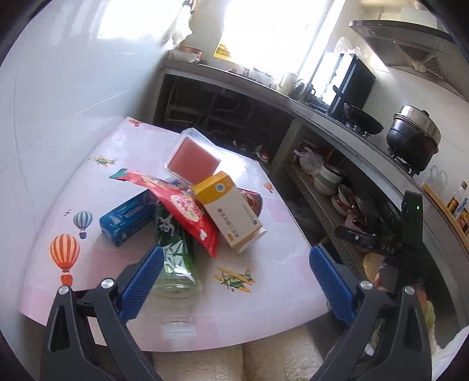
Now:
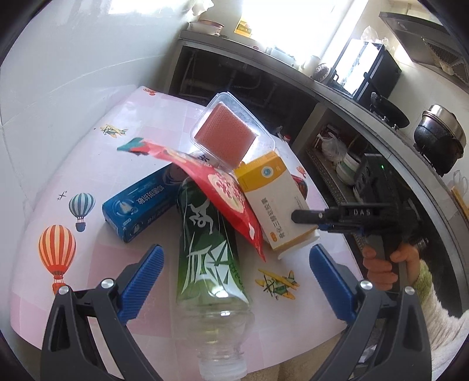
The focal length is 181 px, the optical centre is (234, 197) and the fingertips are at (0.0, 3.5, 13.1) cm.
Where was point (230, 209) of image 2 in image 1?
[185, 218]
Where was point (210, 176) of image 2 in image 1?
[172, 196]
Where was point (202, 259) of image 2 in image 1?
[165, 252]
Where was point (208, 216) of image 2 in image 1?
[172, 224]
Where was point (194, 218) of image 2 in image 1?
[162, 226]
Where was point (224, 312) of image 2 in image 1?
[176, 285]
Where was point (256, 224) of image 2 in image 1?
[211, 228]
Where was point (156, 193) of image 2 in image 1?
[138, 210]
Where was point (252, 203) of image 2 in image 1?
[211, 212]
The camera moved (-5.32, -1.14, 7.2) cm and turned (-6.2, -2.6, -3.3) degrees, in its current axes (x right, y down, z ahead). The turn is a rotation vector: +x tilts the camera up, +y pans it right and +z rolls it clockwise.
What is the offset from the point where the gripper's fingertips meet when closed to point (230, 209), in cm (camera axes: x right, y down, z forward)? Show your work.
Same point in image 1: (185, 218)
Lens distortion: small
Without the rotation = (185, 218) rotated by (6.2, 2.6, 3.3) degrees = (193, 196)
Shift in x = 193 - 230 = -37 px
Pixels from centre = 193 - 234 = -41 px
Depth = (focal length · move right - pixels from centre · move ahead) / shift = (181 · (-5.32) - (-41) · 7.2) / (-37) = (-962.92 - (-295.2)) / (-37) = -667.72 / (-37) = 18.0 cm
Right of the camera = (x - centre x) · depth / focal length = (230 - 234) · 18.0 / 181 = -0.4 cm
Down from the camera = (y - centre y) · depth / focal length = (209 - 197) · 18.0 / 181 = 1.2 cm
From the fingertips = (right, down, depth) - fingertips = (-0.4, 1.2, 18.0) - (0.0, 3.5, 13.1) = (-0.4, -2.3, 4.9) cm
If I closed now, would that point be between the fingertips? no
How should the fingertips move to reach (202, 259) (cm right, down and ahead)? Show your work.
Same point in image 1: (165, 252)
Lens distortion: too large to triangulate
Depth ≈ 14.1 cm
Right of the camera ≈ -2.6 cm
Down from the camera ≈ 5.2 cm
From the fingertips = (right, down, depth) - fingertips = (-2.6, 5.2, 14.1) - (0.0, 3.5, 13.1) = (-2.6, 1.7, 1.0) cm
If I closed now, would that point be between the fingertips? no
